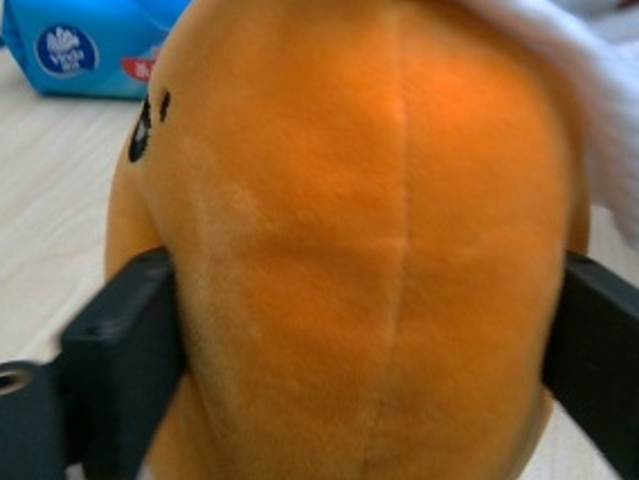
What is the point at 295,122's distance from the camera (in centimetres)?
7.8

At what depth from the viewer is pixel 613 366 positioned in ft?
0.234

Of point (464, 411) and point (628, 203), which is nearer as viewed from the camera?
point (464, 411)

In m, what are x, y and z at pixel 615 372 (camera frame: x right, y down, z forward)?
(0.043, 0.019, 0.071)

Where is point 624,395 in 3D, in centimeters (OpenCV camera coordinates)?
(4.3, 2.2, 6.9)

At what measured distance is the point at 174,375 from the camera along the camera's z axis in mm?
81

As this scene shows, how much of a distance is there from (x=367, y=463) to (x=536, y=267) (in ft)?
0.125

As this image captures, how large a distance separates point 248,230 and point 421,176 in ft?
0.082

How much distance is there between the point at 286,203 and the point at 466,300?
3.0 cm

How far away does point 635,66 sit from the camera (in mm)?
84

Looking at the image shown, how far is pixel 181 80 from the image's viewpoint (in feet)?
0.257

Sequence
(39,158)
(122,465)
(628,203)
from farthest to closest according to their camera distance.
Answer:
(39,158), (628,203), (122,465)

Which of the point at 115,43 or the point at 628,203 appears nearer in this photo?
the point at 628,203

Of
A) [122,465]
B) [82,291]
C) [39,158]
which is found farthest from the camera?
[39,158]

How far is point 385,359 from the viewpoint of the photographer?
0.068 m

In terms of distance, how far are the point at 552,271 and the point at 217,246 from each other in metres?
0.053

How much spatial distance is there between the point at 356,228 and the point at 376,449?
3.2 centimetres

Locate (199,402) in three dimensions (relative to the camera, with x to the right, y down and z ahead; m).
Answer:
(-0.020, 0.027, 0.080)

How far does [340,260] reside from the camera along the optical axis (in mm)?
66

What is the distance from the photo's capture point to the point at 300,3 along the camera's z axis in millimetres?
74

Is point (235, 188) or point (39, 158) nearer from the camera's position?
point (235, 188)

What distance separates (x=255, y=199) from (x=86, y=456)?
4.4 cm

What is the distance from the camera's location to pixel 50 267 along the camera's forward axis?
201 mm
